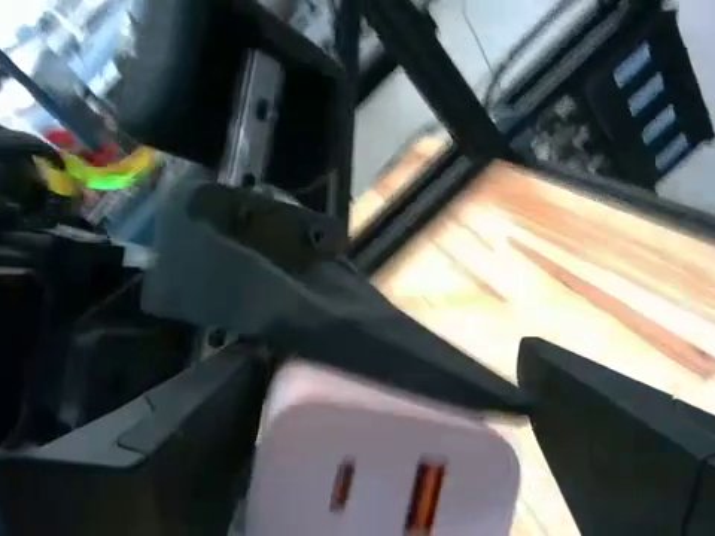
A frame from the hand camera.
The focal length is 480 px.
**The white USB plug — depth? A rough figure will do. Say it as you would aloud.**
three inches

